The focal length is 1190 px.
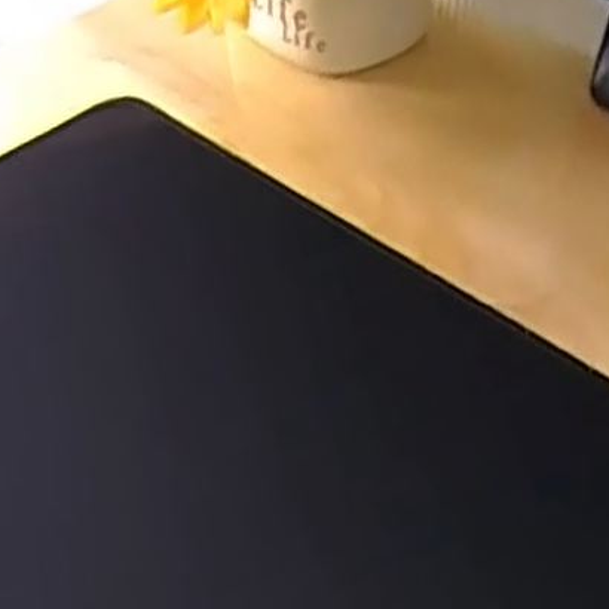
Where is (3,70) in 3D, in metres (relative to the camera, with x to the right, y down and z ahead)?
(-0.166, -0.129, 0.647)

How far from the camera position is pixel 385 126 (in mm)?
612

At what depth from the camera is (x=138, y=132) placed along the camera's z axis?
0.590 meters

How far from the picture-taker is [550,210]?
0.567 metres

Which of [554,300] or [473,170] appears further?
[473,170]

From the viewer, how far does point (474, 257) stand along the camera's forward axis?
0.544 metres

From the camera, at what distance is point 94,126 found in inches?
23.82

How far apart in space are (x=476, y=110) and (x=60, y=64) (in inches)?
9.16

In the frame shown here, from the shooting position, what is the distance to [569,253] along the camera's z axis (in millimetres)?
541

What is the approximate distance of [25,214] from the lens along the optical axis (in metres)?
0.556

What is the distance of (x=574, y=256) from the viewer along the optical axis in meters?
0.539

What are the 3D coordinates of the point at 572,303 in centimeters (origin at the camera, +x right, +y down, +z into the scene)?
(11.6, -0.1, 51.9)

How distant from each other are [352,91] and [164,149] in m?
0.120

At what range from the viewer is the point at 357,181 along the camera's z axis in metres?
0.574

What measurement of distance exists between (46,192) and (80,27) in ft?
0.485

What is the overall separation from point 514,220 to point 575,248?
3.4 centimetres

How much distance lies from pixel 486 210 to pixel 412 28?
0.139 metres

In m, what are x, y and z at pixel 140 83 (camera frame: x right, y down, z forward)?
(-0.093, -0.125, 0.664)

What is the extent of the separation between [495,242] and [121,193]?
0.579 feet
